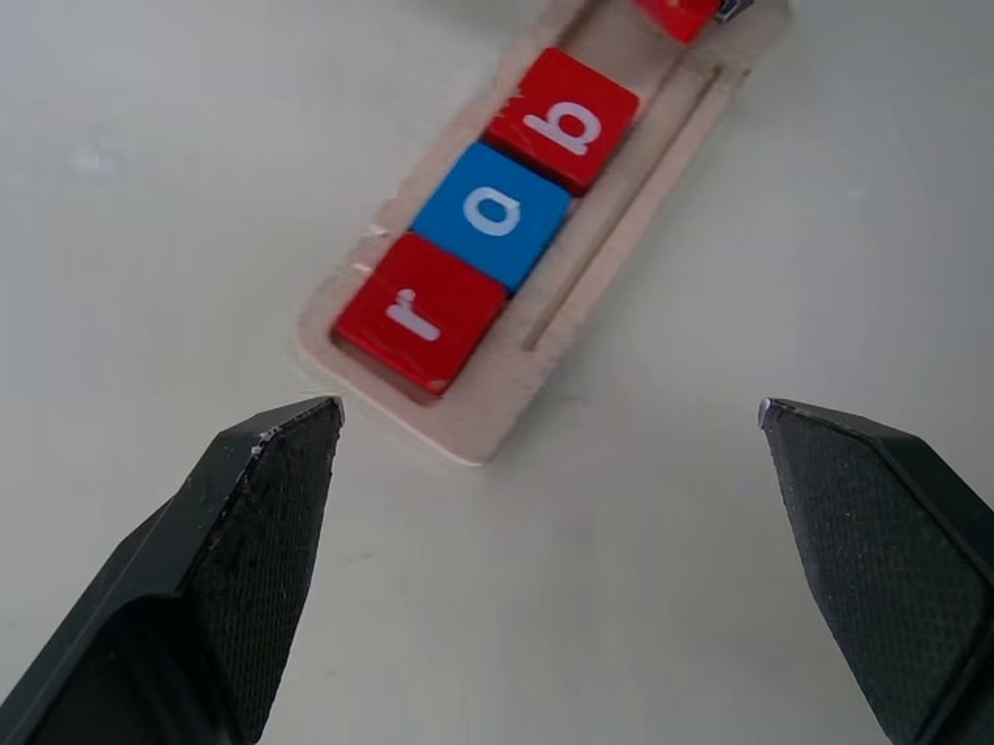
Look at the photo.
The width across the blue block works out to 0.031 m.
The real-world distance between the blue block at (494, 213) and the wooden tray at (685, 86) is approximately 0.071 m.
